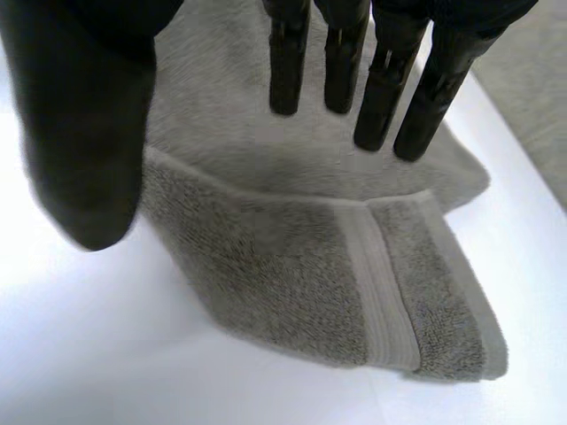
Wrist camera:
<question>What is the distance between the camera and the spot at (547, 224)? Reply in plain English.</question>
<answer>Close to 52.3 centimetres.</answer>
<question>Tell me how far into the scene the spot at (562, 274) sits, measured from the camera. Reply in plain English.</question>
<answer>Depth: 47.5 centimetres.</answer>
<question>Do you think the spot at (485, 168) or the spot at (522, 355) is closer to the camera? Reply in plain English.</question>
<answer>Going with the spot at (522, 355).</answer>
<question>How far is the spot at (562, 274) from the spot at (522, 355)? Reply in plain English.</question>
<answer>Estimated: 18.3 centimetres.</answer>
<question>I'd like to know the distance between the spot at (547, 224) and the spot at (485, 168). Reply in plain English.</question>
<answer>It's about 13.1 centimetres.</answer>
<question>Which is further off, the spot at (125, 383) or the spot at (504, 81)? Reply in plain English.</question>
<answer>That's the spot at (504, 81).</answer>
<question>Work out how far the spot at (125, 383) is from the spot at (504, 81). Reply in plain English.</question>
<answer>Approximately 75.0 centimetres.</answer>
